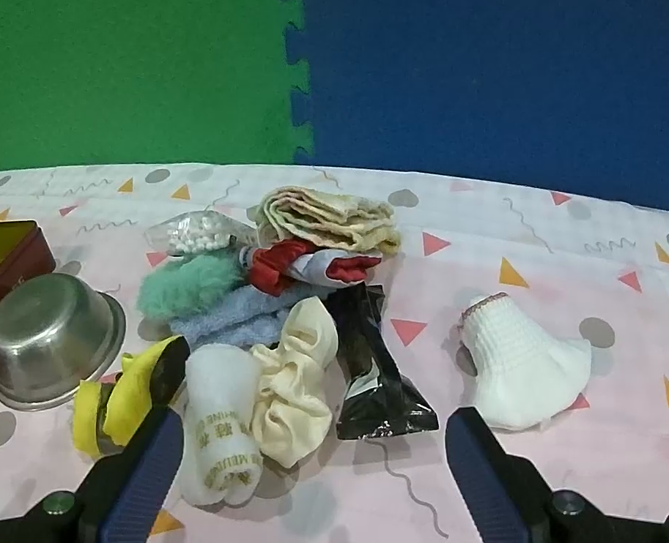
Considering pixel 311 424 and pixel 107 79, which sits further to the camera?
pixel 107 79

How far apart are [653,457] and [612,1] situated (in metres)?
0.401

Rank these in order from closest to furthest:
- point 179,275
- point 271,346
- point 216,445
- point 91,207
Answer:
point 216,445 < point 179,275 < point 271,346 < point 91,207

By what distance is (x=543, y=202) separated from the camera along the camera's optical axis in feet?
1.432

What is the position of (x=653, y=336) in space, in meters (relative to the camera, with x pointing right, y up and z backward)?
(0.256, -0.049, -0.293)

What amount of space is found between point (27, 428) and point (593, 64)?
0.584 metres

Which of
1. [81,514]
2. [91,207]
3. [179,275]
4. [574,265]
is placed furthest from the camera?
[91,207]

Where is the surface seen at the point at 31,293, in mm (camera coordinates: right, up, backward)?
(-233, -15, -291)

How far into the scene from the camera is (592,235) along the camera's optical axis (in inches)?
15.60

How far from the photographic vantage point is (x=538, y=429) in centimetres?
24.3

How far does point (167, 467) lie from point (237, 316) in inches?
7.57

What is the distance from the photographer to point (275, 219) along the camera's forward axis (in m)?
0.293

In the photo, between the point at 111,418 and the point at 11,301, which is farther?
the point at 11,301

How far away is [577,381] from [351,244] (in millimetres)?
168

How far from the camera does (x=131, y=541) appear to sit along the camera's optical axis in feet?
0.243

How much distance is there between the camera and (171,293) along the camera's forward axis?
26.7 cm

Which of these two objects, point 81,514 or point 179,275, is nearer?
point 81,514

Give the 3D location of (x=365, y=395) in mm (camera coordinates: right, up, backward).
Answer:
(16, -61, -218)

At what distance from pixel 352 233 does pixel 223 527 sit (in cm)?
18.8

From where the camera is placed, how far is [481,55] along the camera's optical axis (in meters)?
0.397

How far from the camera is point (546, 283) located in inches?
13.62

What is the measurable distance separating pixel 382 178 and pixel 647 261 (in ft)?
0.953

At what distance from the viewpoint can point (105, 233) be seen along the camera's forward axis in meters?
0.424
